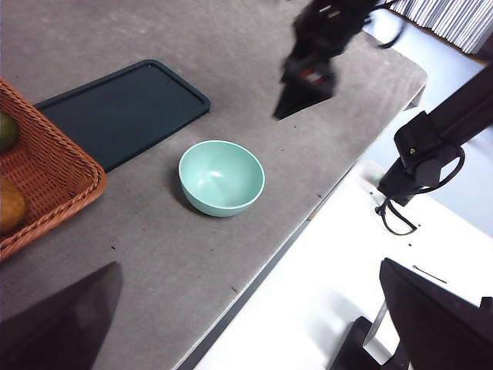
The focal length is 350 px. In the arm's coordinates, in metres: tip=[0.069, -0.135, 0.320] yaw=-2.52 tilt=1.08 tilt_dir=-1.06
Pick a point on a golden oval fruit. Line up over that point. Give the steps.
Golden oval fruit: at (10, 205)
Going straight down, the gripper lands: below the image
Error right in the image ~ -0.221 m
Error up in the image ~ 0.176 m
Image right, in the arm's axes = (cos(yaw), sin(yaw)) = (cos(-2.52), sin(-2.52)) = (-0.813, -0.582)
Image up, in the arm's axes = (-sin(yaw), cos(yaw)) = (0.582, -0.813)
Move = error right * image right + error up * image up = -0.221 * (-0.813, -0.582) + 0.176 * (0.582, -0.813) = (0.282, -0.014) m
Goal = tip + move = (0.069, -0.135) + (0.282, -0.014) = (0.351, -0.149) m
Distance to move = sqrt(0.282**2 + (-0.014)**2) = 0.282 m
Lined up to begin with (within 0.02 m)? 0.282 >= 0.02, so no
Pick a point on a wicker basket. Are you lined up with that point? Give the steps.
Wicker basket: at (47, 176)
Going straight down, the gripper lands: below the image
Error right in the image ~ -0.221 m
Error up in the image ~ 0.254 m
Image right, in the arm's axes = (cos(yaw), sin(yaw)) = (cos(-2.52), sin(-2.52)) = (-0.813, -0.582)
Image up, in the arm's axes = (-sin(yaw), cos(yaw)) = (0.582, -0.813)
Move = error right * image right + error up * image up = -0.221 * (-0.813, -0.582) + 0.254 * (0.582, -0.813) = (0.328, -0.078) m
Goal = tip + move = (0.069, -0.135) + (0.328, -0.078) = (0.397, -0.213) m
Distance to move = sqrt(0.328**2 + (-0.078)**2) = 0.337 m
Lined up (within 0.02 m)? 0.337 >= 0.02, so no
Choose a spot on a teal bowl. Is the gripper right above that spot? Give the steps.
Teal bowl: at (221, 176)
Going straight down, the gripper lands: below the image
Error right in the image ~ 0.008 m
Error up in the image ~ 0.304 m
Image right, in the arm's axes = (cos(yaw), sin(yaw)) = (cos(-2.52), sin(-2.52)) = (-0.813, -0.582)
Image up, in the arm's axes = (-sin(yaw), cos(yaw)) = (0.582, -0.813)
Move = error right * image right + error up * image up = 0.008 * (-0.813, -0.582) + 0.304 * (0.582, -0.813) = (0.170, -0.252) m
Goal = tip + move = (0.069, -0.135) + (0.170, -0.252) = (0.239, -0.387) m
Distance to move = sqrt(0.170**2 + (-0.252)**2) = 0.304 m
Lined up (within 0.02 m)? 0.304 >= 0.02, so no
